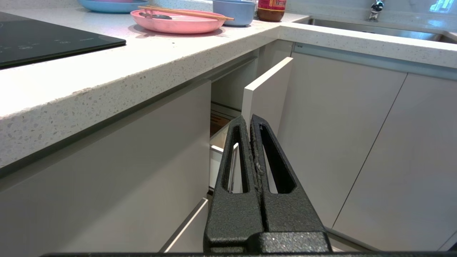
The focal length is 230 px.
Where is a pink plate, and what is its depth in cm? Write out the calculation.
Position in the image: (184, 24)
Edge pixels: (133, 17), (215, 29)
Span in the image = sqrt((215 - 133)**2 + (29 - 17)**2) = 83 px
Physical span ~ 15.8 cm
Depth = focal length * physical span / span in the image = 230 * 15.8 / 83 = 43.8 cm
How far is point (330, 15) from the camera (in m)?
1.105
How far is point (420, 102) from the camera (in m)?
0.613
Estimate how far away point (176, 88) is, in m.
0.392
